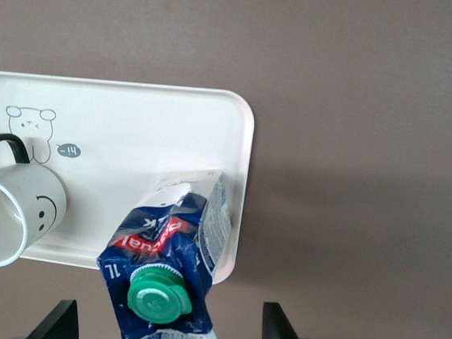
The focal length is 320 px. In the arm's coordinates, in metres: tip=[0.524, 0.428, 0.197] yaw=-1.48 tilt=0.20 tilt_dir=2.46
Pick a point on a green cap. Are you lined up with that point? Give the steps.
Green cap: pixel (158, 299)
Spot straight below the gripper: (174, 307)
Offset right in the image ≈ -0.009 m
Offset up in the image ≈ 0.004 m
Image right, in the arm's axes = (cos(yaw), sin(yaw)) = (cos(-1.48), sin(-1.48)) = (0.091, -0.996)
Image up, in the arm's axes = (-sin(yaw), cos(yaw)) = (0.996, 0.091)
Move = offset right · image right + offset up · image up = -0.009 · (0.091, -0.996) + 0.004 · (0.996, 0.091) = (0.003, 0.009) m
Target = tip + move = (0.524, 0.428) + (0.003, 0.009) = (0.527, 0.437) m
Length of the move = √(0.003² + 0.009²) = 0.009 m
Lined up (within 0.02 m)? 0.009 < 0.02, so yes
